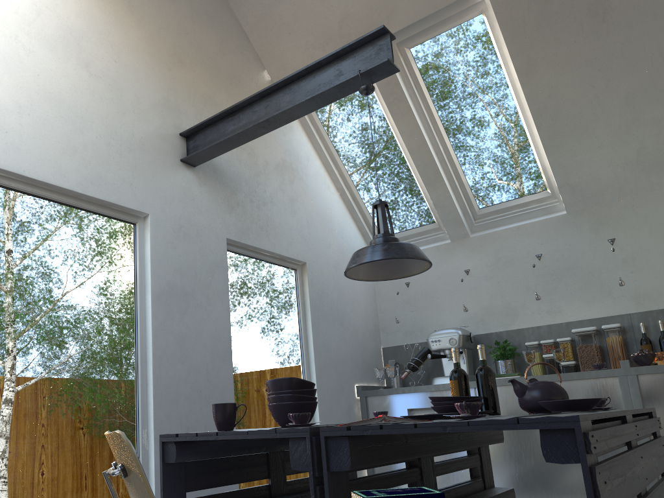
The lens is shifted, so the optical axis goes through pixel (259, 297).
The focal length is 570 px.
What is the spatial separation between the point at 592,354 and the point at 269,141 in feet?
9.83

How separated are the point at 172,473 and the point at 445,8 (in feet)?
12.3

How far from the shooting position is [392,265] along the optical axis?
9.74 feet

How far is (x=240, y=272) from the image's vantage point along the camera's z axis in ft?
13.9

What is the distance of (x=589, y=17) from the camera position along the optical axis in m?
3.74

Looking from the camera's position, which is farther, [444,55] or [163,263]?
[444,55]

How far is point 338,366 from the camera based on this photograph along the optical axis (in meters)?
4.89

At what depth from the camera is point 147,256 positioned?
138 inches

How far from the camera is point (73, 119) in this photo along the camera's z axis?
324 cm

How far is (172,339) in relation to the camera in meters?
3.50

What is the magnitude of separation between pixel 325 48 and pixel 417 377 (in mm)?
2974

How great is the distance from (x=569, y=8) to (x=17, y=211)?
3720 mm

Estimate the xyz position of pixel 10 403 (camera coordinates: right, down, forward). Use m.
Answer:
(-1.23, 0.51, 2.75)

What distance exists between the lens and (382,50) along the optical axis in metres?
2.98

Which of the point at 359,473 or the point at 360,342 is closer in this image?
the point at 359,473

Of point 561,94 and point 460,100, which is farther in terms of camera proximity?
point 460,100

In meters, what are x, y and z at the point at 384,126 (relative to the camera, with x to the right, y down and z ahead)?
(1.09, -1.50, 4.97)

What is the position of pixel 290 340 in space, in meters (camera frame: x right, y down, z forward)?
(0.23, 0.35, 4.56)

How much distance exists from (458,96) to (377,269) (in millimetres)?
2365

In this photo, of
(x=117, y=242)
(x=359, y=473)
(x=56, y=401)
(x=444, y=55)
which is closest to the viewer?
(x=56, y=401)

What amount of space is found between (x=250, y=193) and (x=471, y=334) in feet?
7.15

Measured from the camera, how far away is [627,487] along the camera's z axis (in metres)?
1.61

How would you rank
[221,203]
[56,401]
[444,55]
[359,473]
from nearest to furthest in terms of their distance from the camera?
[56,401]
[221,203]
[444,55]
[359,473]
